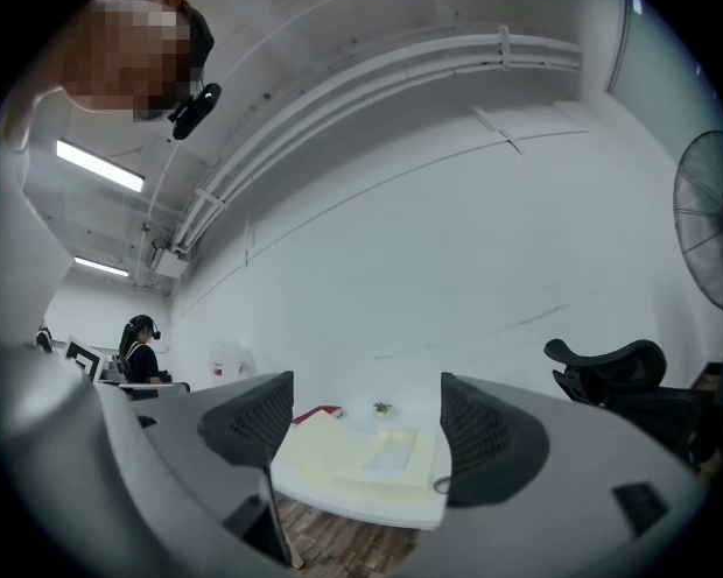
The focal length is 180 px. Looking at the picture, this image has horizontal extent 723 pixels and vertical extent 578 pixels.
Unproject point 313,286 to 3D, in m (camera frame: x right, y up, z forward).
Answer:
(-0.334, 0.020, 1.187)

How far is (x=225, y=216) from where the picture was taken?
224.0cm

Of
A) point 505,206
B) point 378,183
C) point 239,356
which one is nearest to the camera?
point 505,206

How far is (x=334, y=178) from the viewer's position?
1375 millimetres

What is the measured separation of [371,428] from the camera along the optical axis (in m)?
0.684

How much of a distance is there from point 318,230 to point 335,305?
619 millimetres

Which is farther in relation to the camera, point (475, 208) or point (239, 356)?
point (239, 356)

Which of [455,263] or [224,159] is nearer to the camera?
[455,263]

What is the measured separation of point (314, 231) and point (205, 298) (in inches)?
83.78

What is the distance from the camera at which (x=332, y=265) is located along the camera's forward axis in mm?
1154

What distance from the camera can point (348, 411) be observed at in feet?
2.910

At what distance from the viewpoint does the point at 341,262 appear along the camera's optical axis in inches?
44.48

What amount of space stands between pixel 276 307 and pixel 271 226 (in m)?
0.860

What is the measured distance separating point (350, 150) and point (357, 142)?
0.120 meters

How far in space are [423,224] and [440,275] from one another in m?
0.323

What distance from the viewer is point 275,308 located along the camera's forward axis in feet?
4.307

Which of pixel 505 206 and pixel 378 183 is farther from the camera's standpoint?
pixel 378 183

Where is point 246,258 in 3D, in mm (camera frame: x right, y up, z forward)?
(-1229, 329, 1676)

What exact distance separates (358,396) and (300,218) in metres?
1.415

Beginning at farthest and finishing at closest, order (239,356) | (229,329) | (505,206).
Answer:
(229,329)
(239,356)
(505,206)

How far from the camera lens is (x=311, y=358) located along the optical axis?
106.9 centimetres

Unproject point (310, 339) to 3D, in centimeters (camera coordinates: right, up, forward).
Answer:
(-33.1, -33.2, 110.1)

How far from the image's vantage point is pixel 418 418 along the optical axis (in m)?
0.672
